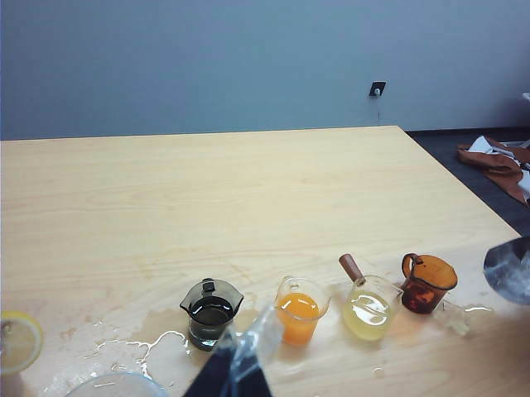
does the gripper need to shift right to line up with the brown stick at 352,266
yep
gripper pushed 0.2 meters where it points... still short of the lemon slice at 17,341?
nope
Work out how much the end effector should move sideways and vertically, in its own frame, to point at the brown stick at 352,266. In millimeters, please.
right: 113 millimeters / down: 242 millimeters
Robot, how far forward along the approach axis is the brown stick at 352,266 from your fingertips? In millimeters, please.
about 331 millimeters
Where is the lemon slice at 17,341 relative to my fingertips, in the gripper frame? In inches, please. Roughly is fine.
left: 8 inches / down: 7 inches / forward: 6 inches
